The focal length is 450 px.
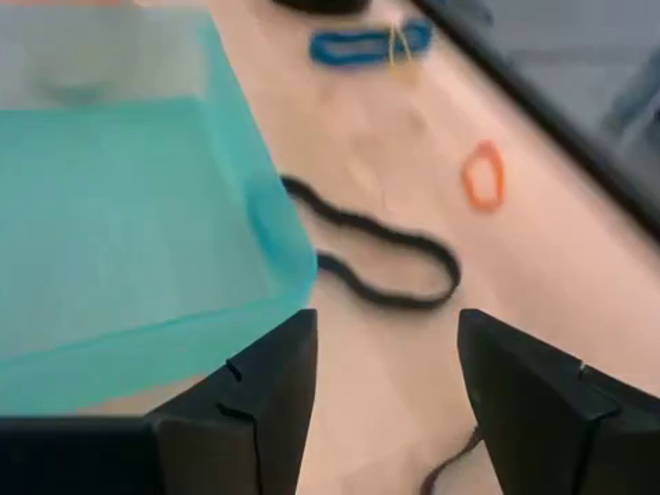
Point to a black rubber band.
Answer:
(374, 261)

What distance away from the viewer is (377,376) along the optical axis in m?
0.238

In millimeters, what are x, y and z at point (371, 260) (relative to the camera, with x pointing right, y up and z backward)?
(27, -8, -286)

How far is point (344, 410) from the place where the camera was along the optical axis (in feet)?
0.735

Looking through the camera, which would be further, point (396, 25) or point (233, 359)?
point (396, 25)

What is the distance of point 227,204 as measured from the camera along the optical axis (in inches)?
11.68

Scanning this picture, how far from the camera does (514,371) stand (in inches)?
3.02

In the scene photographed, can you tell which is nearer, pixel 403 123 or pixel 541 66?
pixel 403 123

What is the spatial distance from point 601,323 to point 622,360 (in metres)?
0.026

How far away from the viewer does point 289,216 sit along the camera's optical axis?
22.0cm

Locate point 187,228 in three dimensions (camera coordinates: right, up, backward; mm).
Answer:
(-88, 11, -279)

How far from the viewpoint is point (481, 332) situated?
3.56 inches

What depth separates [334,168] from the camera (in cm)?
33.6

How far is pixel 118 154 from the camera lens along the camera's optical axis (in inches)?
12.20

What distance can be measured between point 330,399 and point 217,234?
0.123 meters

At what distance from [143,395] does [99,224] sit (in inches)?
4.46

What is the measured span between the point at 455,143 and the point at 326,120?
0.112 metres

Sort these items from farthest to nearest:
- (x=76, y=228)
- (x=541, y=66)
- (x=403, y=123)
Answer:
(x=541, y=66)
(x=403, y=123)
(x=76, y=228)
